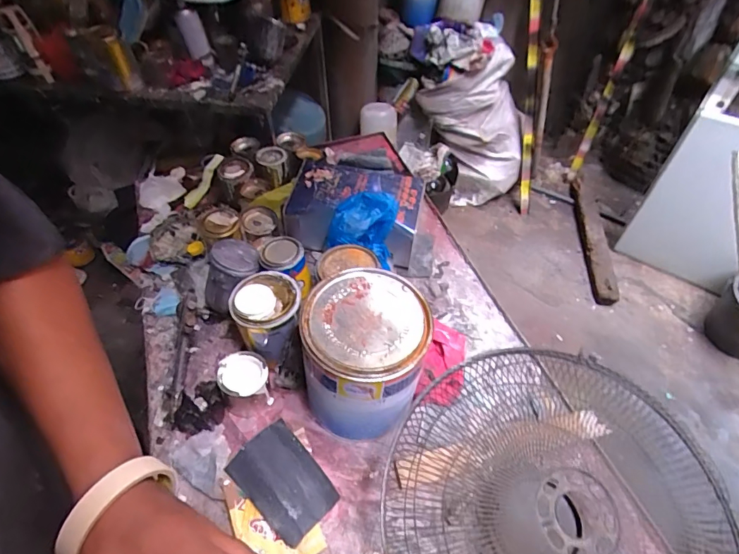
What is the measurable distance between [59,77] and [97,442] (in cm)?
131.6

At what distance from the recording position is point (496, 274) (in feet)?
5.990

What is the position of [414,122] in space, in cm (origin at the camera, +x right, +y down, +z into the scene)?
(19.2, -66.2, 189.0)

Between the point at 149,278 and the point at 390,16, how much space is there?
1439 millimetres

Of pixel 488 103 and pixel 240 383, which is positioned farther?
pixel 488 103

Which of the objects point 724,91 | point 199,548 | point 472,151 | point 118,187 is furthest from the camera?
point 472,151

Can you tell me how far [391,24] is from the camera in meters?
1.726

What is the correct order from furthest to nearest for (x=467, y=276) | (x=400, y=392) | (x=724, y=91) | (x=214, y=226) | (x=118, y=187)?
(x=118, y=187) → (x=724, y=91) → (x=467, y=276) → (x=214, y=226) → (x=400, y=392)

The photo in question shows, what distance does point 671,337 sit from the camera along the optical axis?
1.642 meters

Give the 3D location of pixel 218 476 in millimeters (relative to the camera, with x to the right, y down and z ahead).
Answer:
(-201, 266, 586)

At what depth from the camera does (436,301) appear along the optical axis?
2.680 feet

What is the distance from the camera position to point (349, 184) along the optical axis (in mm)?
845

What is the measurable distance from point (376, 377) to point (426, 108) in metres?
1.581

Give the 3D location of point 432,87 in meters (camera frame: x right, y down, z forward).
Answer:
(0.250, -0.750, 1.742)

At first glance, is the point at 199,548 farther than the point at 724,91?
No

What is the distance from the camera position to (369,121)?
1878 millimetres

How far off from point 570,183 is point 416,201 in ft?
5.355

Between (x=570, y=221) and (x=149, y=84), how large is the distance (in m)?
1.762

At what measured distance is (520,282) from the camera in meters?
1.774

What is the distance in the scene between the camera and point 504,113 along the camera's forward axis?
189.7cm

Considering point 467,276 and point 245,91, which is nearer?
point 467,276

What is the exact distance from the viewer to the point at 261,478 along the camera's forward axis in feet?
1.890

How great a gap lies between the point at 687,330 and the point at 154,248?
1.817 m
